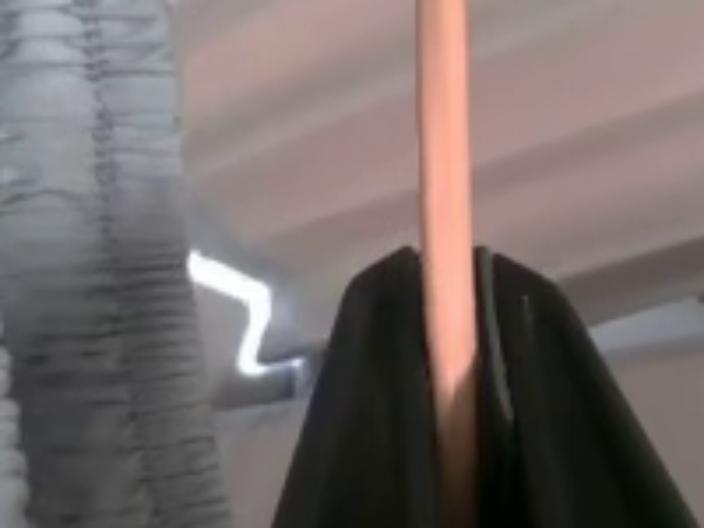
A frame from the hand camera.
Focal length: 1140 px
Q: Give me the range from the camera to the point at <258, 117>.
A: roughly 1.31 meters
Q: Say which is nearer to the lens: the point at <357, 220> or the point at <617, 128>.
A: the point at <617, 128>
Q: The point at <234, 36> nearer to the lens than the point at <311, 202>?
A: yep
Q: Give the depth of the point at <255, 139> relative to the camera.
A: roughly 1.36 meters
Q: If I drew a straight line from the point at <311, 202> to the point at <652, 353>, how long would it be?
A: roughly 0.47 meters
Q: Where along the depth axis is the point at <652, 353>, counting from the camera?
A: roughly 1.26 meters
